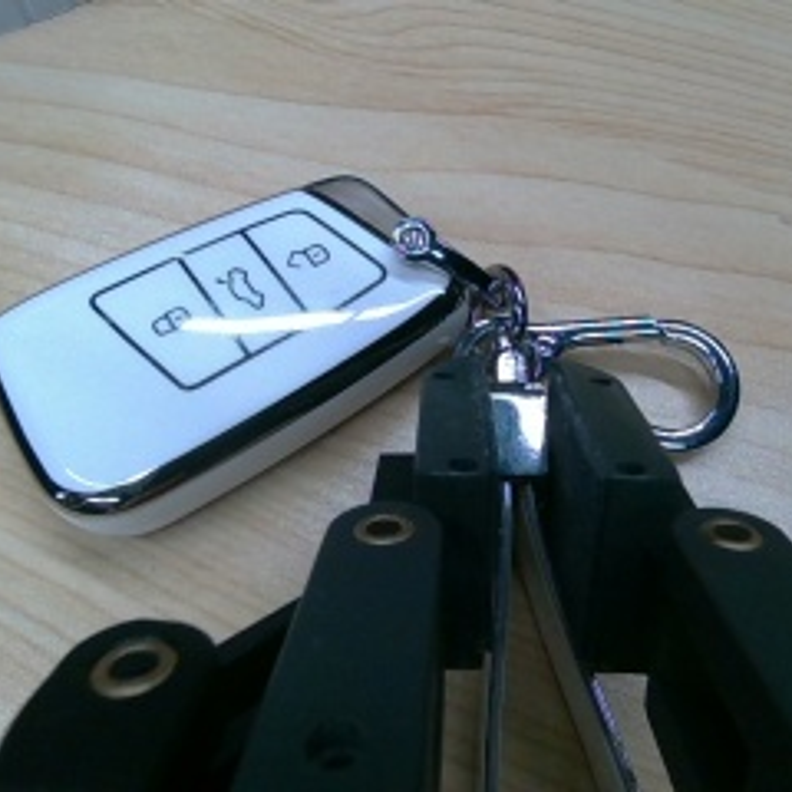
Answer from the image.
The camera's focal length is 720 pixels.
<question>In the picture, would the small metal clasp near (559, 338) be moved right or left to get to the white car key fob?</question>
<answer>left</answer>
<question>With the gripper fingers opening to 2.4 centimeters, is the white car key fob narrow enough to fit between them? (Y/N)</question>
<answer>N</answer>
